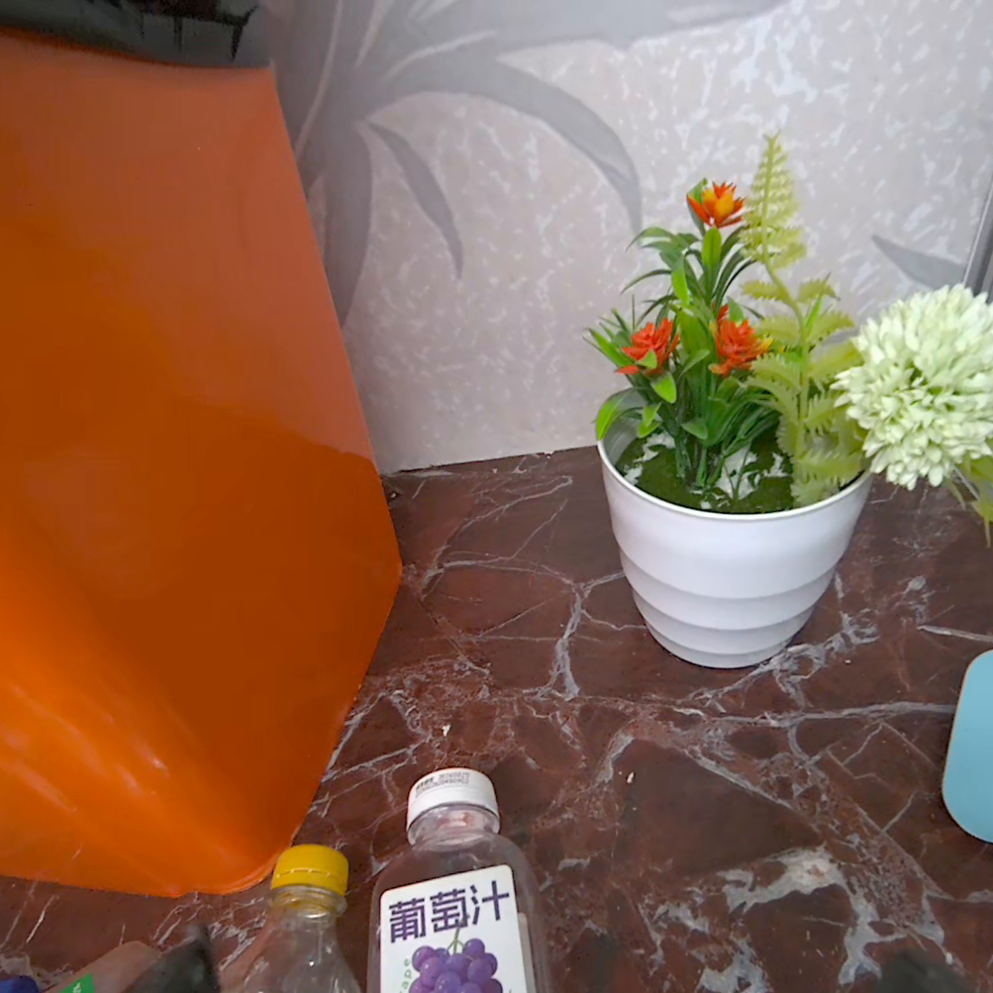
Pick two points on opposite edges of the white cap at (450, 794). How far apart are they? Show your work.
Real size: about 3.8 cm
Opposite edges: (408, 798), (493, 790)
Apparent size = sqrt((493 - 408)^2 + (798 - 790)^2) = 85 px
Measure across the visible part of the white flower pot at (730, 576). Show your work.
Real size: about 10.1 cm
Opposite edges: (616, 539), (830, 577)
Apparent size = sqrt((830 - 616)^2 + (577 - 539)^2) = 217 px
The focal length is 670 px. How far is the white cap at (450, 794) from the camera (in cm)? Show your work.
Depth = focal length * real size / apparent size = 670 * 3.8 / 85 = 30.0 cm
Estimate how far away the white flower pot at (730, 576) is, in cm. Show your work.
Depth = focal length * real size / apparent size = 670 * 10.1 / 217 = 31.2 cm
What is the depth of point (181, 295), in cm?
23.2
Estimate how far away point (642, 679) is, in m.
0.368
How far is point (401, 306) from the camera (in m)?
0.479
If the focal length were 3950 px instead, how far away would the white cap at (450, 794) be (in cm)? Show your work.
Depth = focal length * real size / apparent size = 3950 * 3.8 / 85 = 176.6 cm
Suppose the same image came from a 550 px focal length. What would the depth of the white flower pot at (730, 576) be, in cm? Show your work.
Depth = focal length * real size / apparent size = 550 * 10.1 / 217 = 25.6 cm
